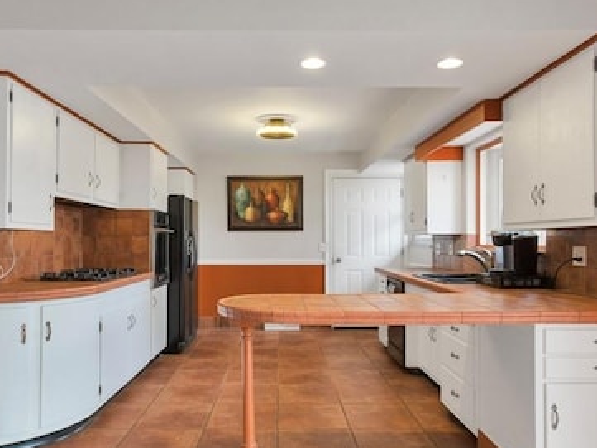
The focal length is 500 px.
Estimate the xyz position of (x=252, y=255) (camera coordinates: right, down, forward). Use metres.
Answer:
(-0.61, 0.41, 6.43)

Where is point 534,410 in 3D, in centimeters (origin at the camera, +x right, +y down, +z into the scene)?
(96, 77, 208)

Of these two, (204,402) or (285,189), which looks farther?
(285,189)

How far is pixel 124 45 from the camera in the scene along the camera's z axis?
2.18 metres

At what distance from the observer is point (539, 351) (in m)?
2.08

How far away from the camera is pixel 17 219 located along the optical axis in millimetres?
2671

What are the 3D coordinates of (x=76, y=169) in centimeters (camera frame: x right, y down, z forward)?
(-151, -37, 336)

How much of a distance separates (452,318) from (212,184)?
4789 mm

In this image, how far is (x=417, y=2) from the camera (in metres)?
2.09

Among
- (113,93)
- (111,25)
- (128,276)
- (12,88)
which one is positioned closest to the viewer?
(111,25)

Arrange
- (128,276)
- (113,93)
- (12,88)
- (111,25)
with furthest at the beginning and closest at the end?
(128,276)
(113,93)
(12,88)
(111,25)

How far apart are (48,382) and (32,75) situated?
164 cm

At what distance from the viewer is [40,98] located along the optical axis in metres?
2.88

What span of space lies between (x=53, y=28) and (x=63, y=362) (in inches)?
69.5

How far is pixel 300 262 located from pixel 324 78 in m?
3.99

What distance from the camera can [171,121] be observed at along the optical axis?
183 inches

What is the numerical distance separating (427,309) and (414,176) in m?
2.95

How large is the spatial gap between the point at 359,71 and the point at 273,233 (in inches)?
160

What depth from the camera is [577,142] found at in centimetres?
230

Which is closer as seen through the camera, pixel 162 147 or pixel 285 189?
pixel 162 147

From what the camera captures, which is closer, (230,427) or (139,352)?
(230,427)

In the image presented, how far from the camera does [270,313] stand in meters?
2.00

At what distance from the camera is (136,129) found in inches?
148
